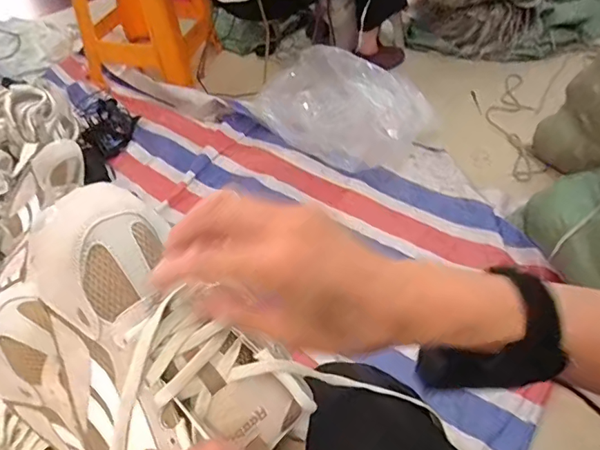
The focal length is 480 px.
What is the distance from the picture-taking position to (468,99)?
1.513 metres

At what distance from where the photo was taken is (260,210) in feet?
0.787

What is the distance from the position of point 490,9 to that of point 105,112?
50.58 inches

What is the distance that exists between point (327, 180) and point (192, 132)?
491 millimetres

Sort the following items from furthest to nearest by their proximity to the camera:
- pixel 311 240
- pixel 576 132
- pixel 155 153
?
pixel 155 153 > pixel 576 132 > pixel 311 240

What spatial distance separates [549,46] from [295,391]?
5.824 feet

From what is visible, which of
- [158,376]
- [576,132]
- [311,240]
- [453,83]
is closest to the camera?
[311,240]

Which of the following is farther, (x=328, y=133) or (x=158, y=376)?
(x=328, y=133)

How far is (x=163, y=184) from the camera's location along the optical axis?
128.3 centimetres

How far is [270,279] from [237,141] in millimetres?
1234

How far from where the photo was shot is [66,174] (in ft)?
2.676

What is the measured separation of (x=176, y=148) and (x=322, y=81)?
46.0 cm

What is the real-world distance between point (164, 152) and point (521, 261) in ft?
3.229

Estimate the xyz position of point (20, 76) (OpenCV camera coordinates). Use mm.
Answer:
(-971, -517, 1655)

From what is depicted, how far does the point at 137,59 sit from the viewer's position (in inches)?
60.05

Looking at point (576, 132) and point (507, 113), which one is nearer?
point (576, 132)

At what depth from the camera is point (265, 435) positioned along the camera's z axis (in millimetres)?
297

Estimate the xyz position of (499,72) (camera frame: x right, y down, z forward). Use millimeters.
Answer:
(682, -523, 1630)

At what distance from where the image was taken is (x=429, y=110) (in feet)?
4.426

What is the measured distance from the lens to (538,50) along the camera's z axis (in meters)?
1.688

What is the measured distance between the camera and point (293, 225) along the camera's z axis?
0.235 metres

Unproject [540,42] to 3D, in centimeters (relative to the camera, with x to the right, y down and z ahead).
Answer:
(84.5, -64.1, 167.3)
